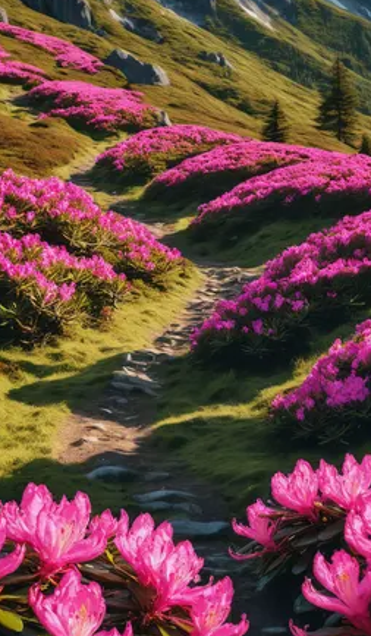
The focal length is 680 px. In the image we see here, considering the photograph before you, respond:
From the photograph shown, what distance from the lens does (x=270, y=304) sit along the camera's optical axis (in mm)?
13035

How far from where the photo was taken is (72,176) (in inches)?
1111

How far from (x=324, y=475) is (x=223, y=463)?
16.1 feet

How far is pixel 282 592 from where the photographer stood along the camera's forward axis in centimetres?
492

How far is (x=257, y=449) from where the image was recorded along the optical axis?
910 centimetres

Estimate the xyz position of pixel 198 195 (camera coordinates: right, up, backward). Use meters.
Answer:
(0.51, 4.72, -25.96)

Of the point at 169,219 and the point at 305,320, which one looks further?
the point at 169,219

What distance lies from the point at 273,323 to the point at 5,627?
10.3 m

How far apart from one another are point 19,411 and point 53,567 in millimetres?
7745

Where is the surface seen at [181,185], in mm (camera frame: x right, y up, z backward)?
(-166, 5219, -26522)

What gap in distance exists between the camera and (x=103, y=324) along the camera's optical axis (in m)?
14.1

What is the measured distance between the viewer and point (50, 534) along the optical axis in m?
2.76

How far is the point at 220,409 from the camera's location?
36.1 ft

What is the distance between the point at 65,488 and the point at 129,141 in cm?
2652

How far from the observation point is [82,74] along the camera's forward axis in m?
60.4

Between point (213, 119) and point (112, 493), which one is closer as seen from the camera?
point (112, 493)

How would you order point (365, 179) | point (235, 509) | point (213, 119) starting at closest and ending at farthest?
1. point (235, 509)
2. point (365, 179)
3. point (213, 119)

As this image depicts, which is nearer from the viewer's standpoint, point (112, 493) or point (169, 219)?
point (112, 493)

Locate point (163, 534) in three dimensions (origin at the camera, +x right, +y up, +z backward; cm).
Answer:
(-9, -94, -301)

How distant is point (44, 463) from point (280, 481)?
5.45m

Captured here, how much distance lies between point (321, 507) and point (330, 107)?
2495 inches

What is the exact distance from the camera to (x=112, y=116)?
129ft

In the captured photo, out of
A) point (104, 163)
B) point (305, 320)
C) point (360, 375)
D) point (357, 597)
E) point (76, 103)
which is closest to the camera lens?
point (357, 597)
